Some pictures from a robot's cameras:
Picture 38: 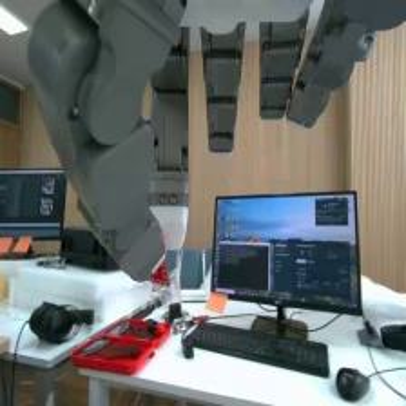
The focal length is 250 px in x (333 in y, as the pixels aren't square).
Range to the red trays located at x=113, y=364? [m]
0.659 m

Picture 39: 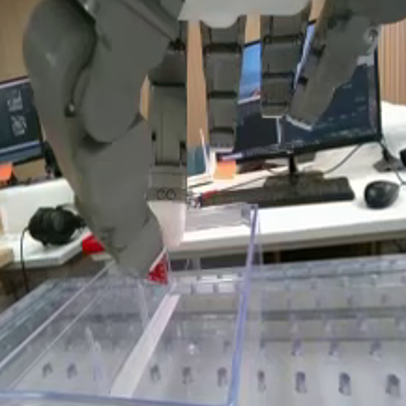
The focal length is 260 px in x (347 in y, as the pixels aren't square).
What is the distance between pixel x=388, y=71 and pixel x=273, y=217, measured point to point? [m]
2.078 m

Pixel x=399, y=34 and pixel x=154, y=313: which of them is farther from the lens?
pixel x=399, y=34

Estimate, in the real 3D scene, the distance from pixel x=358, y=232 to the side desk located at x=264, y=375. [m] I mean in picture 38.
0.501 m

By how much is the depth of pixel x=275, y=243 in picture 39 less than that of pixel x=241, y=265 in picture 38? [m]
0.435 m

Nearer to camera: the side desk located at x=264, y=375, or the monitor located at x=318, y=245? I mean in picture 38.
the side desk

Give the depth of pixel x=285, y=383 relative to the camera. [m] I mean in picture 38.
0.632 m

